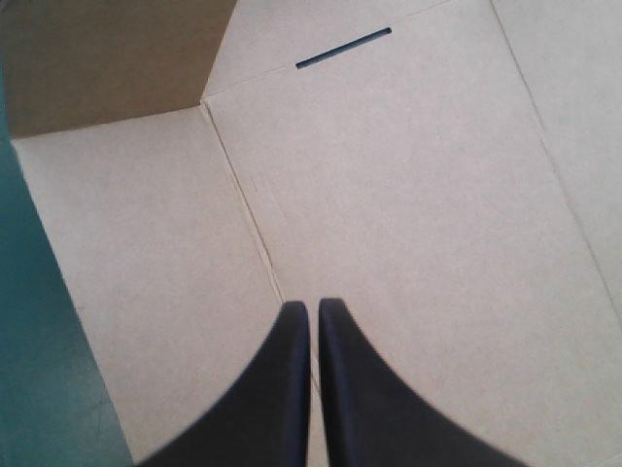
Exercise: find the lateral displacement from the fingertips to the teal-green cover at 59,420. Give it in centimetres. 14.2 cm to the left
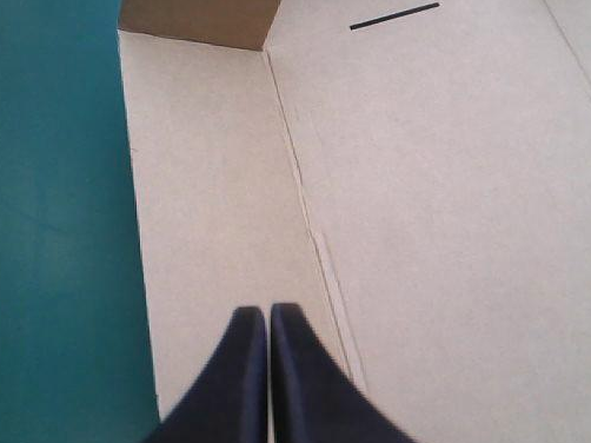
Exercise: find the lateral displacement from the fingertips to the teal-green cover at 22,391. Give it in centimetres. 13.3 cm to the left
